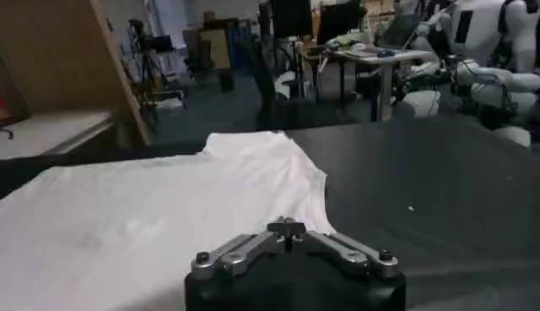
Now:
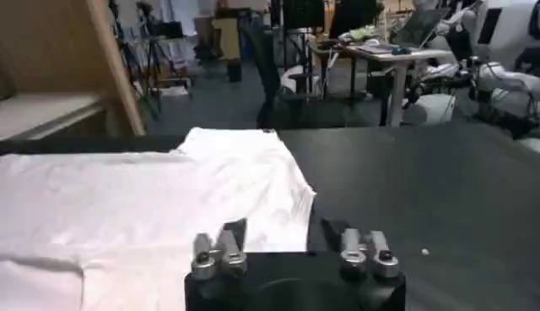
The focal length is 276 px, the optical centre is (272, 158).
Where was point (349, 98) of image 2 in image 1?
[340, 99]
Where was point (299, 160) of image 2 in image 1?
[308, 153]
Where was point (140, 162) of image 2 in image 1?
[170, 165]
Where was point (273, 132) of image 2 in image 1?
[281, 132]
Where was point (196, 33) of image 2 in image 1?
[185, 45]
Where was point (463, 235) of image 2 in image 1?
[441, 196]
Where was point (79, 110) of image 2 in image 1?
[97, 125]
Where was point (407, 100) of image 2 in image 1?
[394, 98]
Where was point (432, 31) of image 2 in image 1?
[413, 32]
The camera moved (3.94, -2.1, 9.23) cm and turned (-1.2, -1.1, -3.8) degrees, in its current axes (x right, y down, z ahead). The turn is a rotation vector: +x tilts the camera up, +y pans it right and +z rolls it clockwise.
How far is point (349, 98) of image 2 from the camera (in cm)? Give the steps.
Match in image 1: (340, 99)
Lens distortion: small
Corrected for the turn = (340, 99) rotated by (1.2, 1.1, 3.8) degrees = (350, 97)
Parallax in x = 350 − 349 = 1 px, too small to triangulate
Depth by eye ≈ 339.7 cm
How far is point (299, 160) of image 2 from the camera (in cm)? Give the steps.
Match in image 1: (308, 153)
Lens distortion: small
Corrected for the turn = (308, 153) rotated by (1.2, 1.1, 3.8) degrees = (314, 150)
Parallax in x = 314 − 299 = 15 px
Pixels from centre = 314 − 272 = 42 px
Depth = (focal length × move right − pixels from centre × move ahead) / parallax = (276 × 3.94 − 42 × 9.23) / 15 = (1087.44 − 387.66) / 15 = 699.78 / 15 = 46.7 cm
